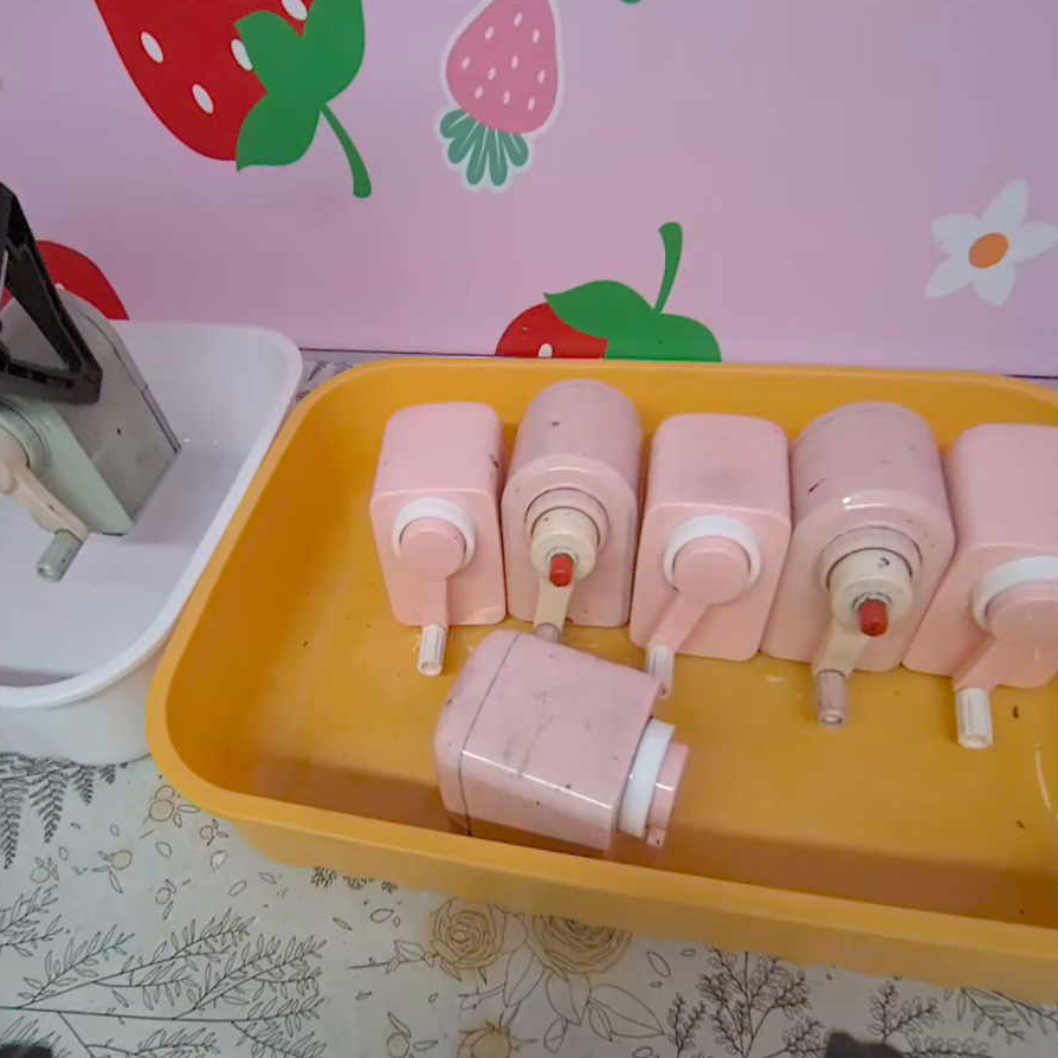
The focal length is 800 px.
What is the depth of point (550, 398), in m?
0.336
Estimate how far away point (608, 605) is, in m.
0.351
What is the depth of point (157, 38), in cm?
47.6
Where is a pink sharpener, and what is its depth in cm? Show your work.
Pixel: (554, 749)
Endpoints: (439, 722), (686, 763)
Span in the image = √((686 − 439)² + (763 − 722)²) = 250 px
True span ≈ 7.6 cm
Distance from the camera = focal length × true span / span in the image = 800 × 7.6 / 250 = 24.3 cm
